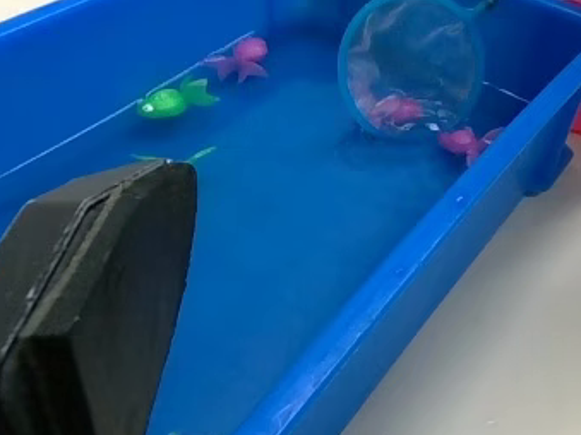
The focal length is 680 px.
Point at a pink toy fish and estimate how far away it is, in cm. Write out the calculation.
Pixel: (249, 52)
Endpoints: (212, 66), (266, 55)
Span in pixels = √((266 - 212)² + (66 - 55)²) = 55 px
Physical span ≈ 3.0 cm
Depth = focal length · physical span / span in pixels = 680 · 3.0 / 55 = 37.1 cm
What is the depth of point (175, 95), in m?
0.327
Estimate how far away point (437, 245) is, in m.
0.198
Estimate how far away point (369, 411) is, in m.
0.233
